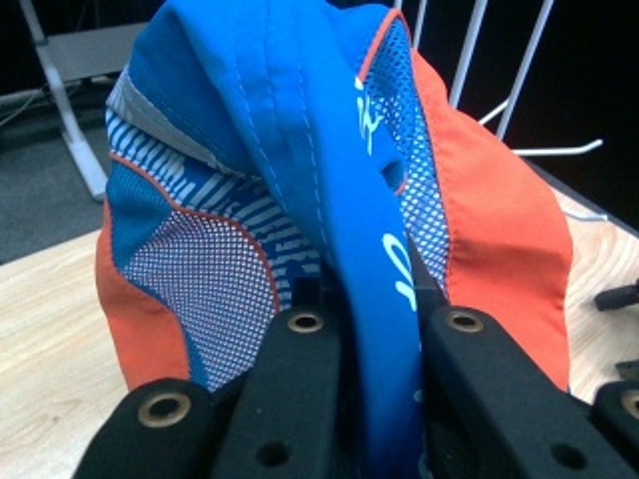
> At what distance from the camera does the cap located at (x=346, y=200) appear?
8.0cm.
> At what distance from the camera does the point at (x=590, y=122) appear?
100.9cm.
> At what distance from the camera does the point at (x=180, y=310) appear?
12.2cm.
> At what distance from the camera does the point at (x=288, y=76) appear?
8.5cm.
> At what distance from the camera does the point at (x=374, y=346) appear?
7.5cm.
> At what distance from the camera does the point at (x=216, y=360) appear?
11.7cm.
